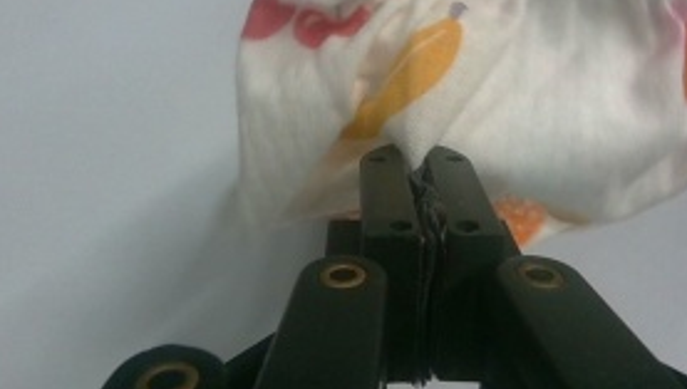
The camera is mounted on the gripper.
What depth would a depth sensor at the camera report for pixel (50,65) in cm? Just the number.
24.1
Pixel (318,38) vs pixel (221,169), which is nearer the lens?
pixel (318,38)
How long would a straight line from pixel (318,38) to pixel (50,65) be in cm? Just the number.
18.3
Which sits further from the lens, pixel (8,85) or pixel (534,95)?
pixel (8,85)
